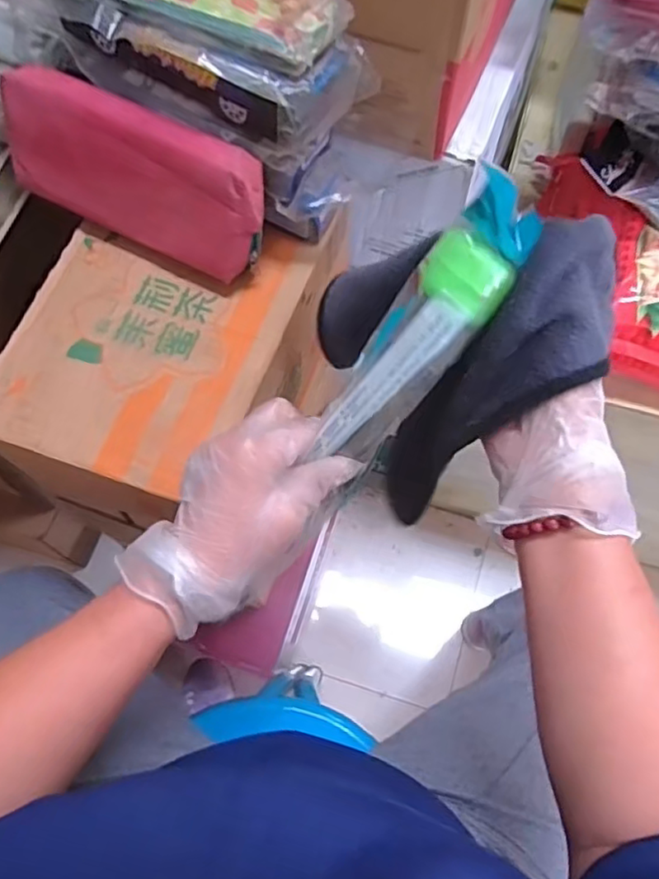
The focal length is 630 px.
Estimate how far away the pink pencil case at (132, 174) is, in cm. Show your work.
Opposite edges: (2, 111), (262, 231)
True size ≈ 21.4 cm
Size in the image = sqrt((262 - 2)^2 + (231 - 111)^2) = 286 px
Depth = focal length * true size / size in the image = 630 * 21.4 / 286 = 47.1 cm
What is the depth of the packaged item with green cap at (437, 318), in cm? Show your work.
Opposite edges: (505, 173), (312, 462)
True size ≈ 19.0 cm
Size in the image = sqrt((505 - 312)^2 + (462 - 173)^2) = 348 px
Depth = focal length * true size / size in the image = 630 * 19.0 / 348 = 34.4 cm
